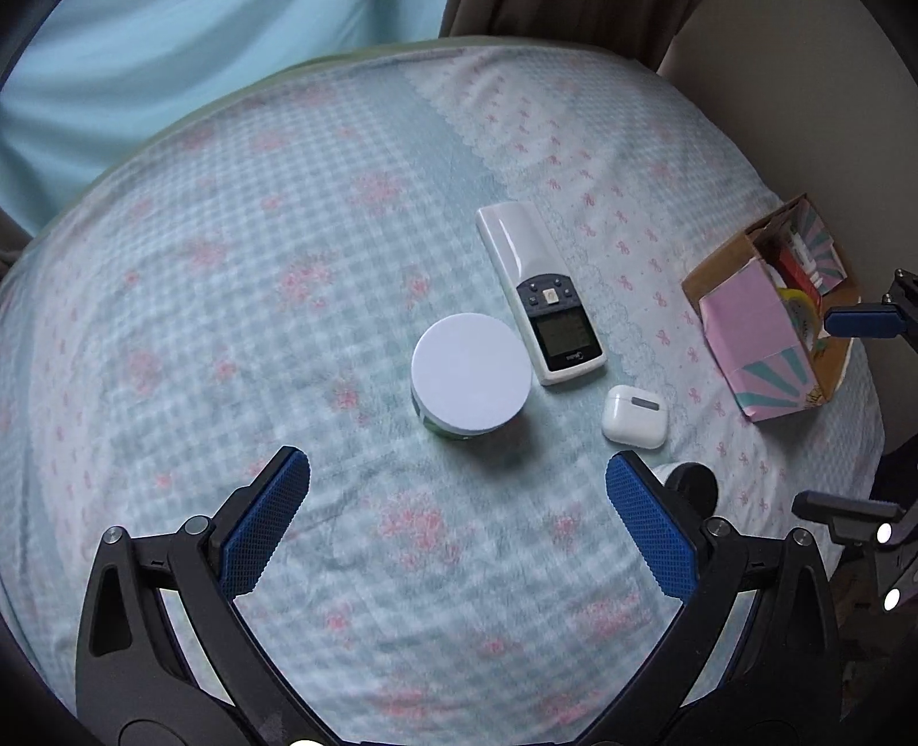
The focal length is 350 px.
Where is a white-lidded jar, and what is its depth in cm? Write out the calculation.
Location: (470, 364)
Edge pixels: (411, 393), (527, 354)
Size in pixels = √((527 − 411)² + (393 − 354)²) = 122 px
Physical size ≈ 6.9 cm
Depth = focal length × physical size ÷ size in pixels = 350 × 6.9 ÷ 122 = 19.8 cm
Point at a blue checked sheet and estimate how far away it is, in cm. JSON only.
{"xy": [240, 294], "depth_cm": 24.2}
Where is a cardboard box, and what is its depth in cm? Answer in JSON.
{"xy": [757, 376], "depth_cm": 24.1}
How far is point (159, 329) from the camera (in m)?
0.221
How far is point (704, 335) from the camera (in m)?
0.288
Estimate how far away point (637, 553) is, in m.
0.213
